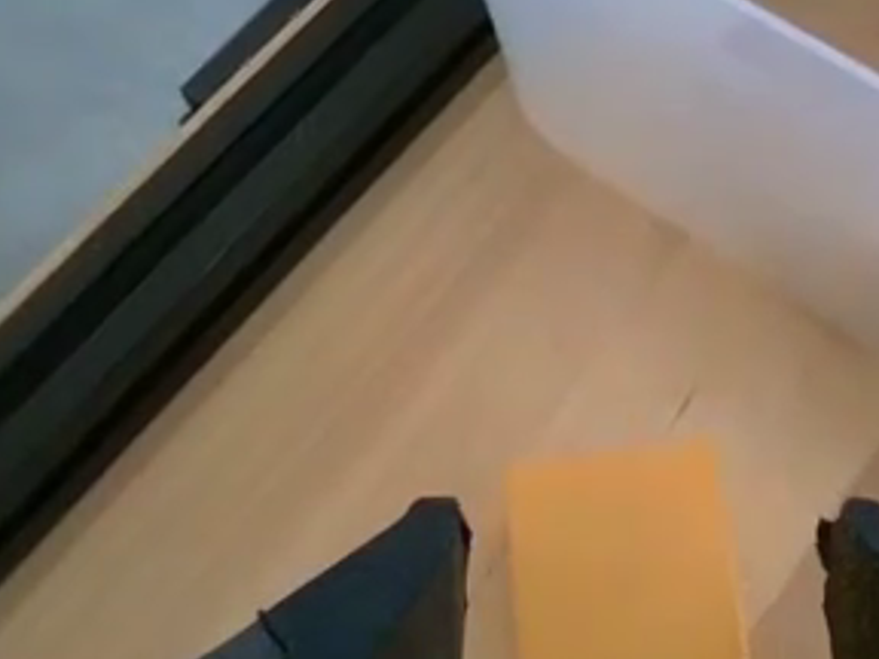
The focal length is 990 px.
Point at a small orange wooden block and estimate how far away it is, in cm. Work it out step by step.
Location: (621, 523)
Opposite edges: (515, 582), (733, 557)
Size in the image = √((733 - 515)² + (582 - 557)²) = 219 px
True size ≈ 3.1 cm
Distance from the camera = focal length · true size / size in the image = 990 · 3.1 / 219 = 14.0 cm
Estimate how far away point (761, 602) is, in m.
0.154
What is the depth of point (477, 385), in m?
0.165
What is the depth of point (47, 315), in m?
0.151
